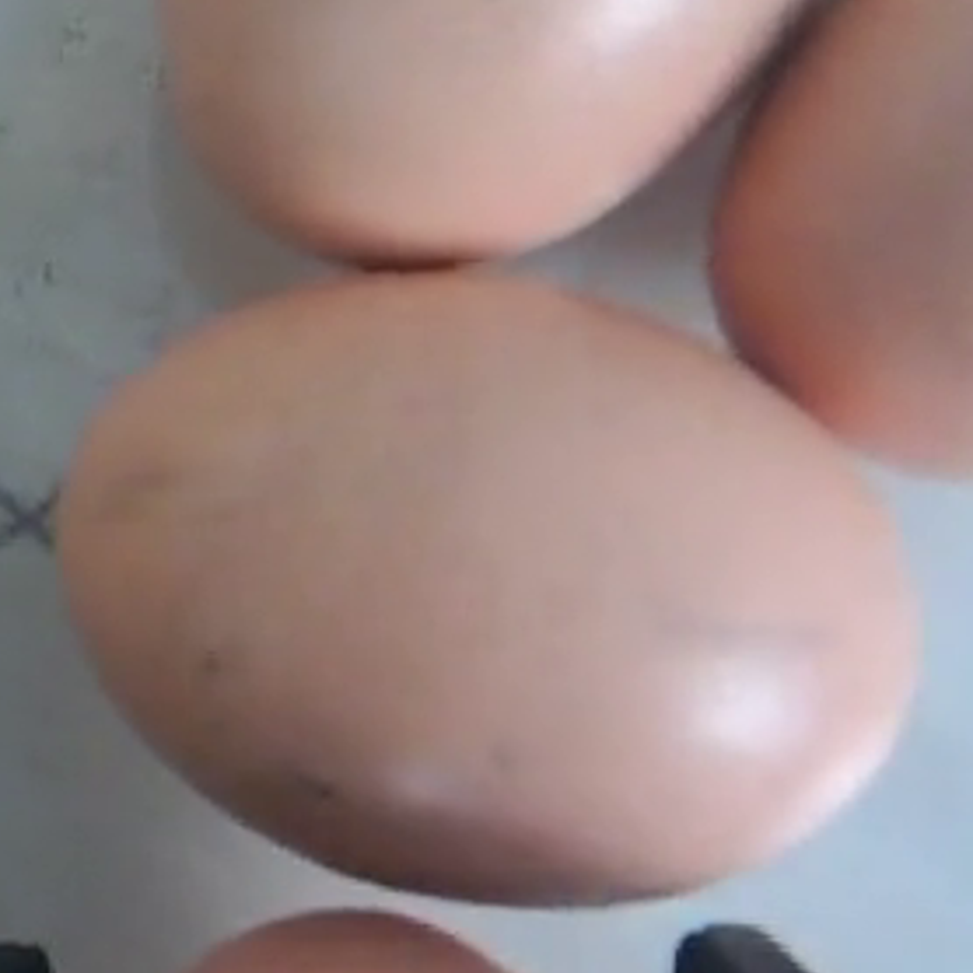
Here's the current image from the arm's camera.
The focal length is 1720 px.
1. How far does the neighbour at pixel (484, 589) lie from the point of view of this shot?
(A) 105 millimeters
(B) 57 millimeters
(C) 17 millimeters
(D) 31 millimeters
(A) 105 millimeters
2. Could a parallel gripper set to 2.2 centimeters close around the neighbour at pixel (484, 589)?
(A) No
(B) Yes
(A) No
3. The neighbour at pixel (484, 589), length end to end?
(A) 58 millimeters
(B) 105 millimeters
(A) 58 millimeters
